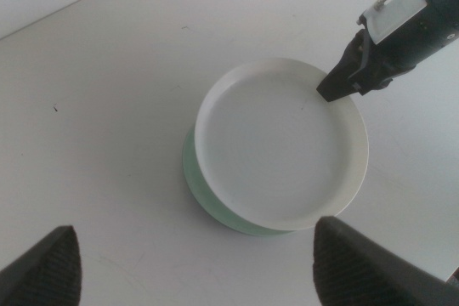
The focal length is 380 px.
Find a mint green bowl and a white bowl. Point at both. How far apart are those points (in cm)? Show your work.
Mint green bowl: pixel (208, 200), depth ≈ 42.3 cm
White bowl: pixel (276, 148), depth ≈ 41.5 cm
Difference across the image ≈ 9.2 cm
Depth difference = 42.3 − 41.5 = 0.8 cm
Straight-line distance = √(difference across the image² + depth difference²) = √(9.2² + 0.8²) = 9.2 cm
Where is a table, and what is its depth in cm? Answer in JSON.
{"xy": [43, 127], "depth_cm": 49.4}
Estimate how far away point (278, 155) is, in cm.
41.1
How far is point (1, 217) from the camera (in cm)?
43.8
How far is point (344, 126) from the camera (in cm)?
41.2
